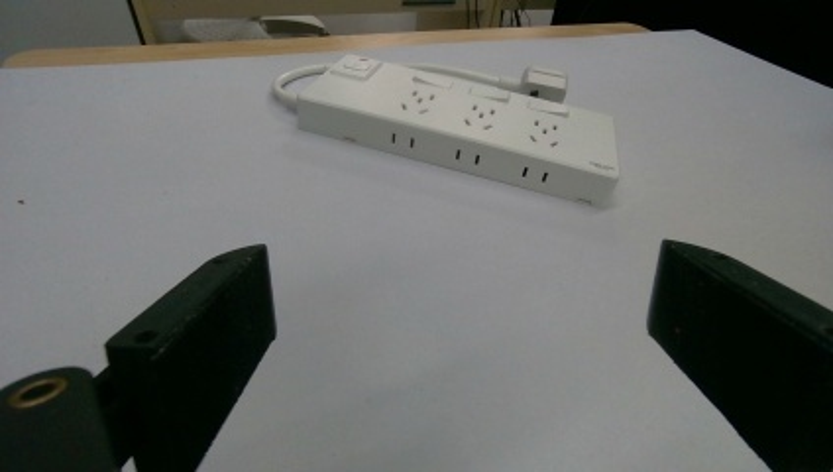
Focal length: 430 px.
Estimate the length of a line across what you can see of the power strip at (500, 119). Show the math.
Real size ≈ 25.4 cm
Endpoints: (304, 68), (616, 149)
Size in the image = √((616 − 304)² + (149 − 68)²) = 322 px
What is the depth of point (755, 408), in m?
0.071
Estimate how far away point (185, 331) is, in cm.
6.5
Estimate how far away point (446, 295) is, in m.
0.207
